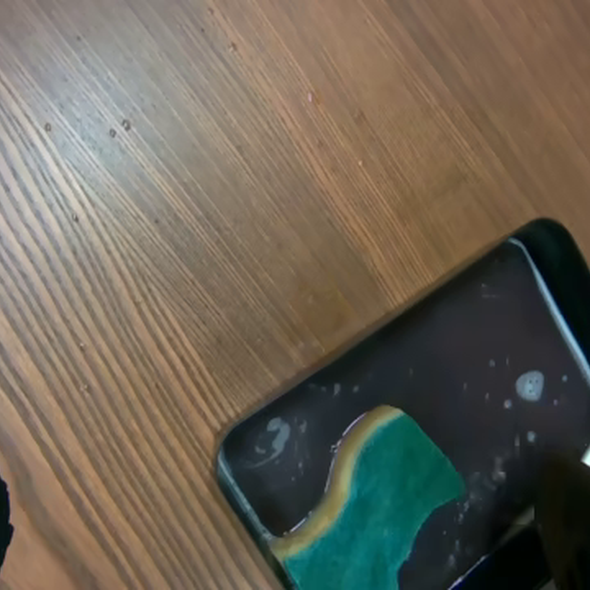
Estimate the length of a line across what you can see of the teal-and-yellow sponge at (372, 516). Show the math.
True size ≈ 6.3 cm
Edges: (327, 485), (413, 544)
Size in pixels = sqrt((413 - 327)^2 + (544 - 485)^2) = 104 px
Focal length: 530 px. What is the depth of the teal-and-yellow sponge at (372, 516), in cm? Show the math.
Distance = focal length * true size / size in pixels = 530 * 6.3 / 104 = 32.1 cm
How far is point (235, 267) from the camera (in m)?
0.319
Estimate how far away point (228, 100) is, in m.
0.327
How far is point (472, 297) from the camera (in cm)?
35.8
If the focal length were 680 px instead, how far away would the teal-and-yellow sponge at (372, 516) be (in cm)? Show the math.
Distance = focal length * true size / size in pixels = 680 * 6.3 / 104 = 41.2 cm
